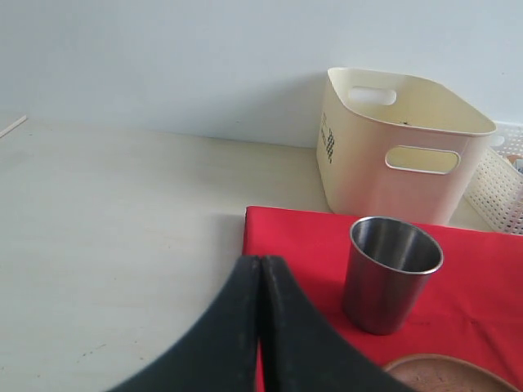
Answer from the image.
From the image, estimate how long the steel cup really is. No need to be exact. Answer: Best guess, 0.10 metres.
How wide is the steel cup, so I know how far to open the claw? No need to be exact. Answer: That'd be about 0.06 metres.
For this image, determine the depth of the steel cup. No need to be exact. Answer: That's 0.31 metres.
